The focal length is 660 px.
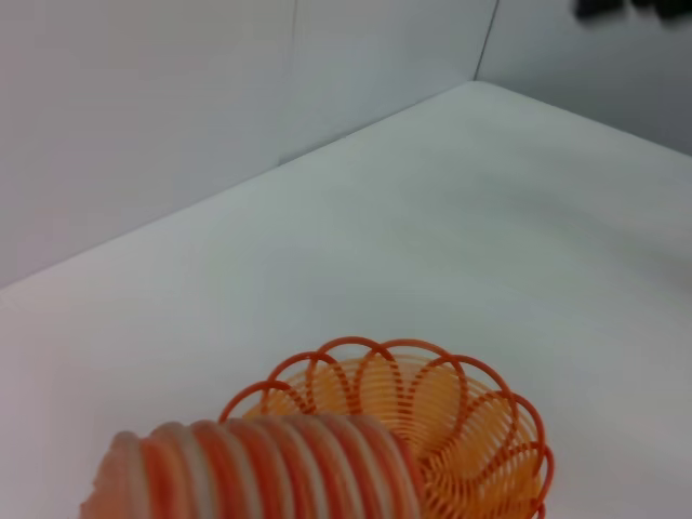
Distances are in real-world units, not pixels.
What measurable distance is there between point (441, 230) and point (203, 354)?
23.1cm

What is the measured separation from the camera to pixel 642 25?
0.724m

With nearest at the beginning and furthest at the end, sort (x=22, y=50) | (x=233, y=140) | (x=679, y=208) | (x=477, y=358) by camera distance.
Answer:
(x=22, y=50), (x=477, y=358), (x=233, y=140), (x=679, y=208)

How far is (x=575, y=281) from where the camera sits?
1.612 feet

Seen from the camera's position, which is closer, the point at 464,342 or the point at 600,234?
the point at 464,342

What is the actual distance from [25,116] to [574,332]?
1.171 ft

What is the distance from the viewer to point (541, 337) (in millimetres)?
430

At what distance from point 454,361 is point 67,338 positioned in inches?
8.29

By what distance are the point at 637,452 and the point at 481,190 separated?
0.936ft

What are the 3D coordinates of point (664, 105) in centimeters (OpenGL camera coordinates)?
(36.5, 17.6, -74.5)

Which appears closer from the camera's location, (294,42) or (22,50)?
(22,50)

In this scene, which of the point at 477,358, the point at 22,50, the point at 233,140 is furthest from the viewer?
the point at 233,140

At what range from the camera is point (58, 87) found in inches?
14.16

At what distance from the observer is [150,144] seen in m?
0.434

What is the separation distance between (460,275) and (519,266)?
0.053m

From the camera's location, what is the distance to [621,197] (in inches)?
24.55

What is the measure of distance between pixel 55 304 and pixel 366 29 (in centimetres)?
35.4

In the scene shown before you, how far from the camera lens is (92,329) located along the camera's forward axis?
37.4cm

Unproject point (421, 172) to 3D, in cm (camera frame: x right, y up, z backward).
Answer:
(7.5, 8.3, -60.2)

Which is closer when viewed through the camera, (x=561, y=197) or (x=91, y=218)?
(x=91, y=218)

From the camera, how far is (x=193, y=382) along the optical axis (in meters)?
0.353

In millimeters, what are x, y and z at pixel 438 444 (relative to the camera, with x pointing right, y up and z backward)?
(50, -91, -328)

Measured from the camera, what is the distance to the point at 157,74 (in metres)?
0.411
